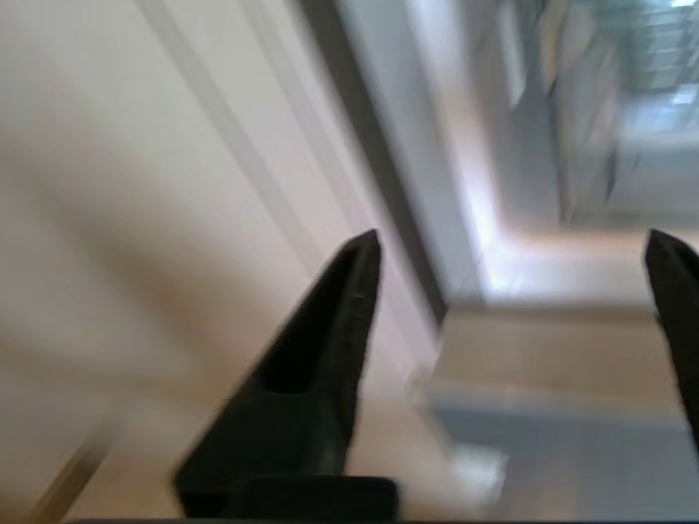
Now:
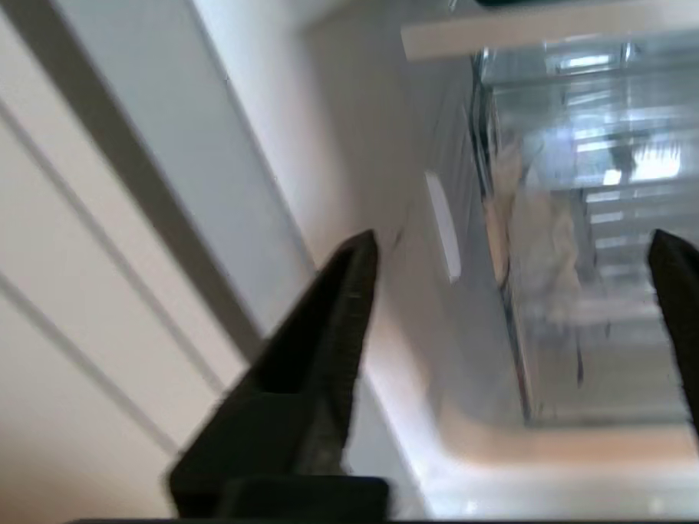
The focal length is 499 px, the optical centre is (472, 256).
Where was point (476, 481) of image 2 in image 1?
[523, 260]
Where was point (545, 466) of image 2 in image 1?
[576, 249]
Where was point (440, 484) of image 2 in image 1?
[497, 257]
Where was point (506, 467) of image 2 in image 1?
[546, 249]
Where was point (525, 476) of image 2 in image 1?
[560, 257]
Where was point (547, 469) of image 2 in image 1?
[578, 252]
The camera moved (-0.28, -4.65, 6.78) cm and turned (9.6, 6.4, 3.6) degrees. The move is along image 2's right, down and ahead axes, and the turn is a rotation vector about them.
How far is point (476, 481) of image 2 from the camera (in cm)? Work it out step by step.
Same point in image 1: (523, 260)
Lens distortion: small
Corrected for the turn = (523, 260) rotated by (-9.6, -6.4, -3.6) degrees = (470, 343)
Parallax in y = 343 - 481 = -138 px
Pixels from centre = 343 - 256 = 87 px
Depth = (focal length × move down - pixels from centre × move ahead) / parallax = (499 × (-4.65) - 87 × 6.78) / (-138) = (-2320.35 - 589.86) / (-138) = -2910.21 / (-138) = 21.1 cm
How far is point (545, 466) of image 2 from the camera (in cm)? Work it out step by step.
Same point in image 1: (576, 249)
Lens distortion: small
Corrected for the turn = (576, 249) rotated by (-9.6, -6.4, -3.6) degrees = (522, 328)
Parallax in y = 328 - 466 = -138 px
Pixels from centre = 328 - 256 = 72 px
Depth = (focal length × move down - pixels from centre × move ahead) / parallax = (499 × (-4.65) - 72 × 6.78) / (-138) = (-2320.35 - 488.16) / (-138) = -2808.51 / (-138) = 20.4 cm
